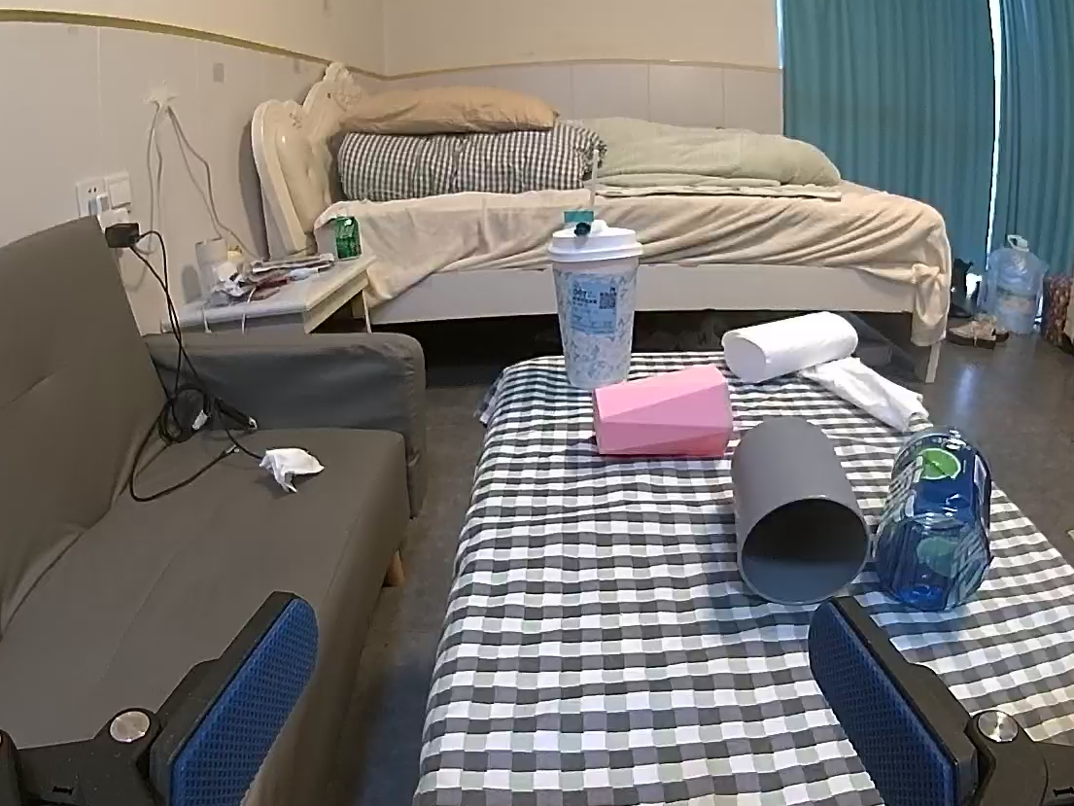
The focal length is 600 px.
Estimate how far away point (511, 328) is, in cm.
206.7
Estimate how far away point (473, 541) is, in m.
0.36
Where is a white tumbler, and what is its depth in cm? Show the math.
Position in the image: (592, 269)
Edges: (558, 310), (634, 299)
Span in the image = sqrt((634 - 558)**2 + (310 - 299)**2) = 77 px
Real span ~ 7.0 cm
Depth = focal length * real span / span in the image = 600 * 7.0 / 77 = 54.5 cm
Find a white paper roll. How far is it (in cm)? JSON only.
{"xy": [776, 348], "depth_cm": 54.9}
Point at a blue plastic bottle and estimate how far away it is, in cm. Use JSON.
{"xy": [932, 533], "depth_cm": 26.3}
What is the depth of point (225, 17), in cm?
120.2
